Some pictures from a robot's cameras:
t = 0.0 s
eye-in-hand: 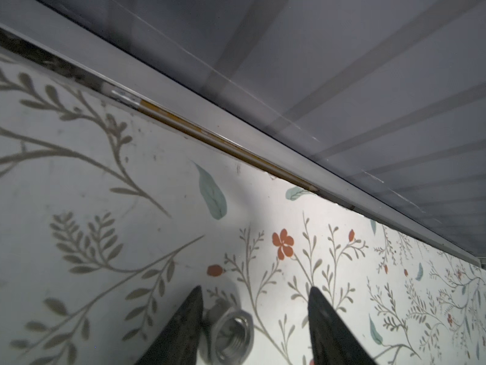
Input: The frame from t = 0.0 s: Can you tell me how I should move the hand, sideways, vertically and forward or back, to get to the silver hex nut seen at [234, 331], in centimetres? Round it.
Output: 1 centimetre left, 2 centimetres down and 0 centimetres forward
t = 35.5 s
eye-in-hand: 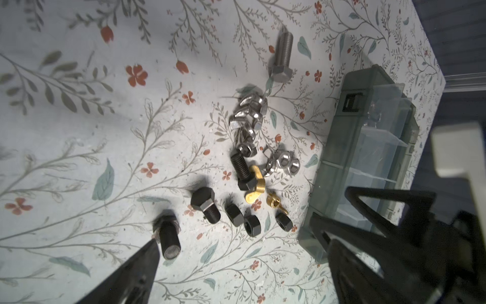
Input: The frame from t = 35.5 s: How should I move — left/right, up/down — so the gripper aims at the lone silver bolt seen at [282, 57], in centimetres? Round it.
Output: 5 centimetres right and 9 centimetres up
